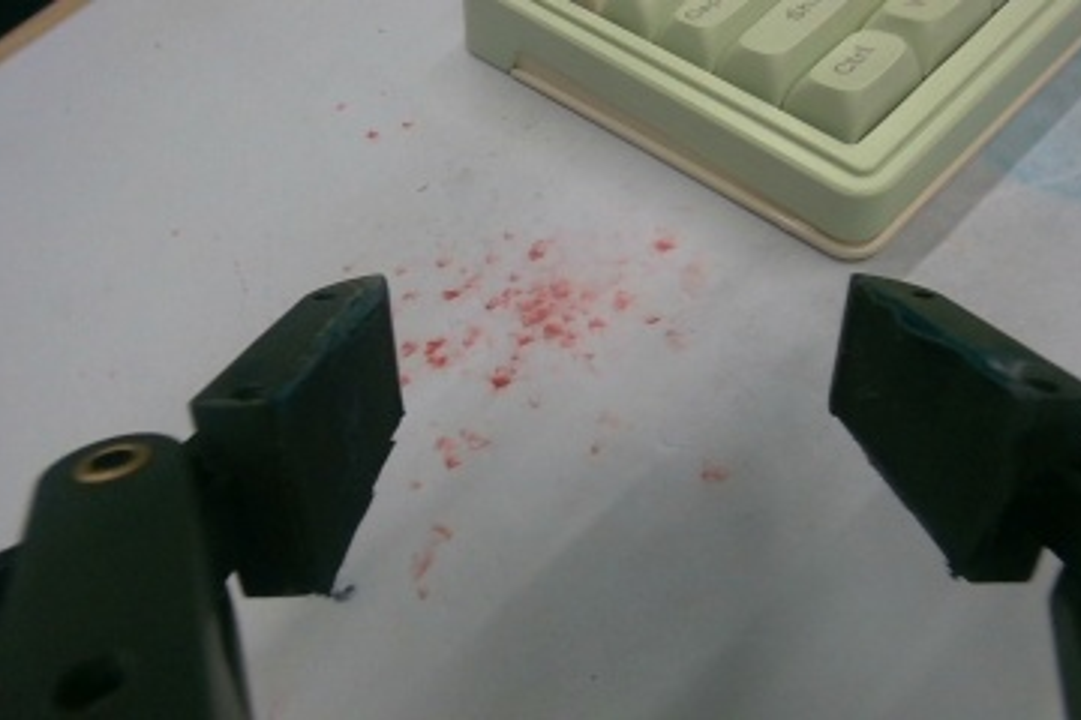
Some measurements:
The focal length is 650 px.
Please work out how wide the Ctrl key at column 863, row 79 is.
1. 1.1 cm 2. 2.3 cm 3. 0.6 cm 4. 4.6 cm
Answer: 2. 2.3 cm
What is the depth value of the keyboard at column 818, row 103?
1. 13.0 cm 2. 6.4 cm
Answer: 1. 13.0 cm
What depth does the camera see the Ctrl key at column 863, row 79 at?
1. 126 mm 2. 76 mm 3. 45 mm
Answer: 1. 126 mm
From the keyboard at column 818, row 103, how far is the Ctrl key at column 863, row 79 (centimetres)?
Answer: 0.9 cm
